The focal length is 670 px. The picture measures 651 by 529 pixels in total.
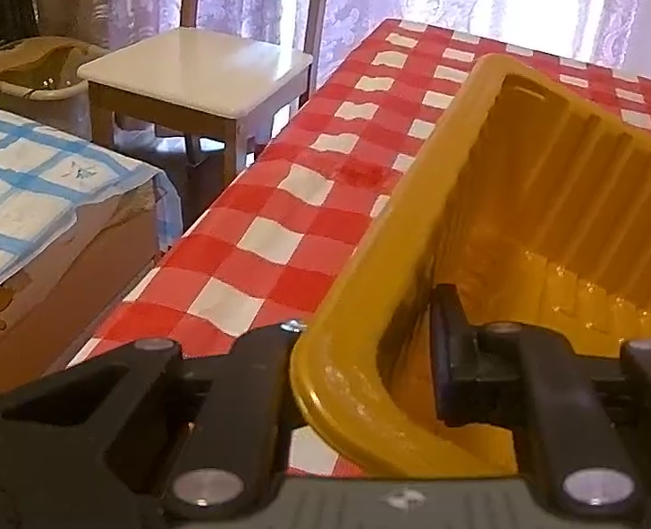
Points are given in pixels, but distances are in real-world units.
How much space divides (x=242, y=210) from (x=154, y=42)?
1269 millimetres

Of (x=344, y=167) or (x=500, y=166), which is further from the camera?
(x=344, y=167)

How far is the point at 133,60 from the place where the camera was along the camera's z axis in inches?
54.19

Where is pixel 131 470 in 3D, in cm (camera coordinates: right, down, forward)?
(-2.3, 2.5, 7.5)

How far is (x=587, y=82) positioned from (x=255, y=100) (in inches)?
32.64

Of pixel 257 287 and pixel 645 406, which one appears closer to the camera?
pixel 645 406

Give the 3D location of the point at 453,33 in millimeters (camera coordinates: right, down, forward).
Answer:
(127, -229, 630)

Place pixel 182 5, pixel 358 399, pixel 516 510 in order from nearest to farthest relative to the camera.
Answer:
pixel 516 510, pixel 358 399, pixel 182 5

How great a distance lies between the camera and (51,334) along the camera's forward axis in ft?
2.63

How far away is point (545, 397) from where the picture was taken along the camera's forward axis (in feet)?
0.27

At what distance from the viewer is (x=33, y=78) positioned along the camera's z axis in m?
1.65

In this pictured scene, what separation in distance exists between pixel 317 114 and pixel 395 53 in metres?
0.15

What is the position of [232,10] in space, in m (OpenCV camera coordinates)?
(-0.243, -0.625, 1.577)

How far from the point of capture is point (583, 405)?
0.254 ft

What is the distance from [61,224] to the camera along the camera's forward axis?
0.78 m

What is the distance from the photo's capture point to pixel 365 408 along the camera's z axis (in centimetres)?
10.2

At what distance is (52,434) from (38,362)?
0.80 m

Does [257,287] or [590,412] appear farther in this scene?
[257,287]

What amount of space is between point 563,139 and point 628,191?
35mm

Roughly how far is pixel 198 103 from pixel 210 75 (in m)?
0.14

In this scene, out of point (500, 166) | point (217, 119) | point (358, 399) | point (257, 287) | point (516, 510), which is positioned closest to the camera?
point (516, 510)

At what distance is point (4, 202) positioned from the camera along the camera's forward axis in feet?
2.62

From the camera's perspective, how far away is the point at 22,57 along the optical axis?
1.72 metres
